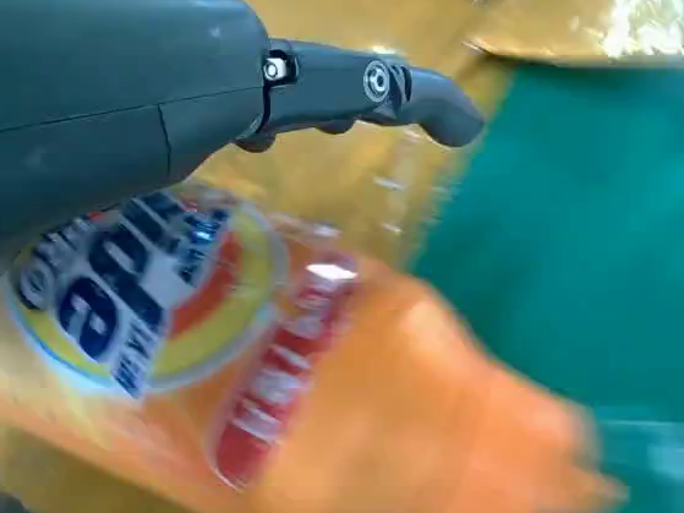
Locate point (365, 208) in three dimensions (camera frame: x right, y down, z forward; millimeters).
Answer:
(9, -20, 219)

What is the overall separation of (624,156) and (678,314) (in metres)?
0.079

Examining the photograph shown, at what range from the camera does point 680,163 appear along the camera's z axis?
0.242 metres

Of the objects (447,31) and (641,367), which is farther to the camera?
(447,31)

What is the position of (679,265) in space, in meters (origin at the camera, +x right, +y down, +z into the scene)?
(0.136, 0.004, 0.211)

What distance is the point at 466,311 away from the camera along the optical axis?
199 mm

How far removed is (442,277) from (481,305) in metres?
0.018

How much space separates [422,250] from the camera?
0.213 m

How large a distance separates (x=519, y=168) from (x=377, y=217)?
0.226 ft

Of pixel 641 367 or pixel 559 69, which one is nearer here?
pixel 641 367

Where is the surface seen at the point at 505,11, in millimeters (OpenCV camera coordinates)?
(87, -130, 284)

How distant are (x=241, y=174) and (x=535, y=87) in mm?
150

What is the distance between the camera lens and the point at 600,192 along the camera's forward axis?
0.752 feet

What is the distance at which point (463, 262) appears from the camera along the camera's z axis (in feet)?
0.689

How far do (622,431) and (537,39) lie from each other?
193 millimetres

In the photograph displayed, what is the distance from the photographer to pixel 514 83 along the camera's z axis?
0.260 metres

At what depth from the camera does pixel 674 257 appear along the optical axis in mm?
213

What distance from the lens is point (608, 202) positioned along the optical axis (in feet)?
0.744

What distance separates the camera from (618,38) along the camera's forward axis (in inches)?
10.60

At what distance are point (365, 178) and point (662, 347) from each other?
13.1 centimetres
